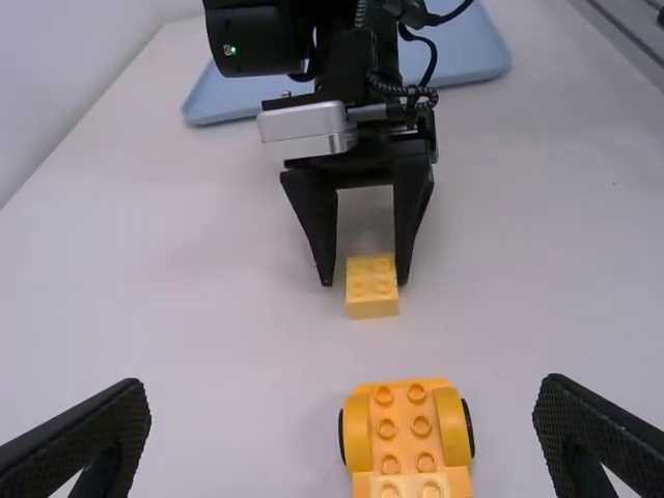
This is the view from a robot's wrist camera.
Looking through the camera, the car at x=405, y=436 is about 0.19 meters away.
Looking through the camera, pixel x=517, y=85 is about 0.41 meters away.
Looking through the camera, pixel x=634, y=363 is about 0.21 meters away.
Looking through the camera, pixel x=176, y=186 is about 0.40 meters away.
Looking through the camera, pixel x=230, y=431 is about 0.23 meters away.
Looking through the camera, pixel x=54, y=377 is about 0.27 meters away.
